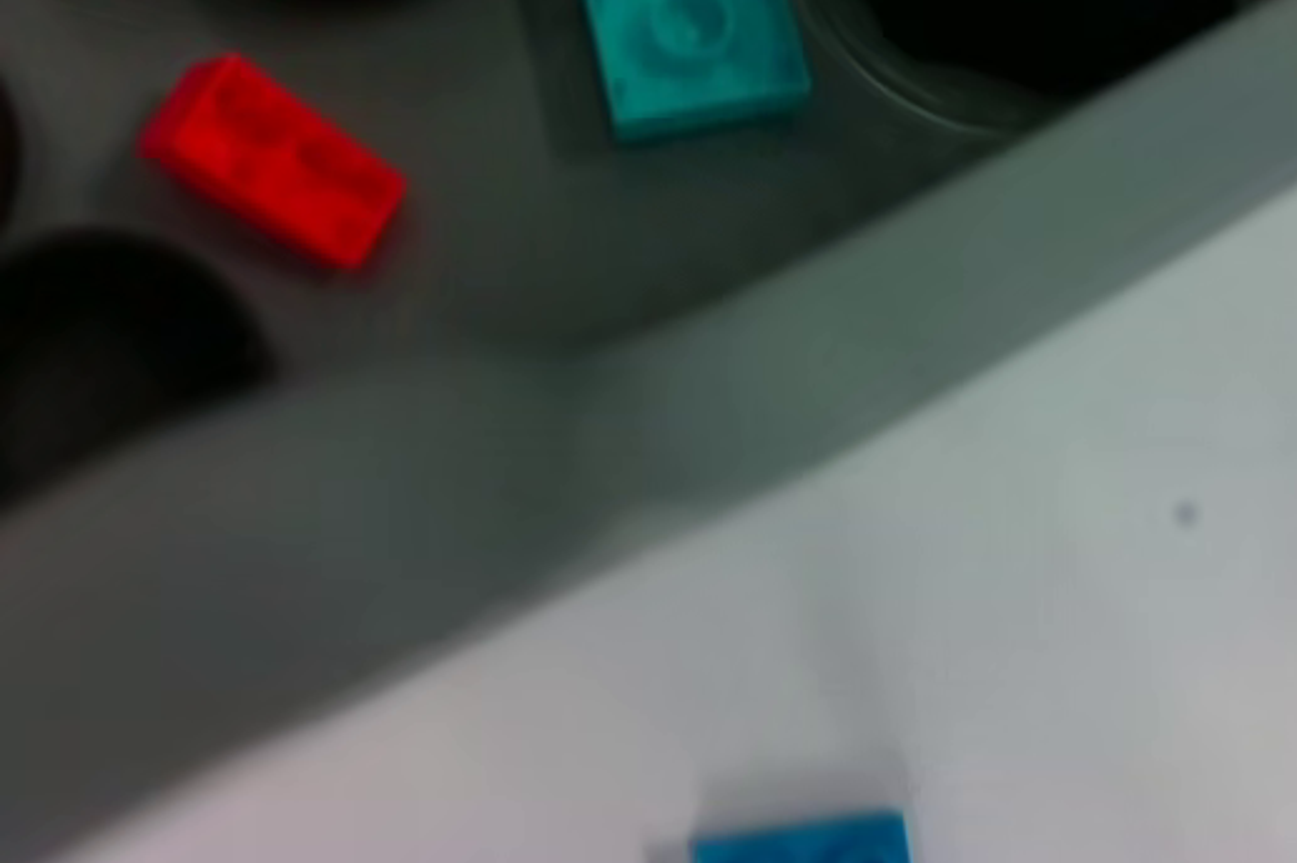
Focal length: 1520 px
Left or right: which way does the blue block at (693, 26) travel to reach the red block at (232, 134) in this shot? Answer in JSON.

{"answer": "left"}

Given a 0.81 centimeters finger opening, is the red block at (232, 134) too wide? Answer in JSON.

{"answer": true}

